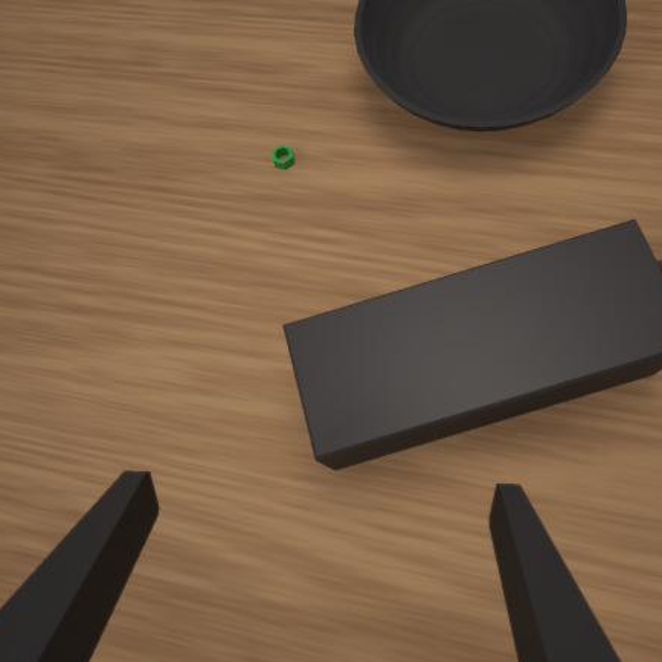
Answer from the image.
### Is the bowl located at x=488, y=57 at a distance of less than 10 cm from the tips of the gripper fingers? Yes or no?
No

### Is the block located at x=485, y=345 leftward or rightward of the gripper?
Right

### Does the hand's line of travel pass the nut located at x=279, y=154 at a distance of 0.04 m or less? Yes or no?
No

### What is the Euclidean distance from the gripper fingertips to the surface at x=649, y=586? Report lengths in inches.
Approx. 5.0 in

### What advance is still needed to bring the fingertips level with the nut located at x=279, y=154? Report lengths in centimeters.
Approx. 16.9 cm

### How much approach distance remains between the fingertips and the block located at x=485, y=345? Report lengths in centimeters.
Approx. 5.6 cm

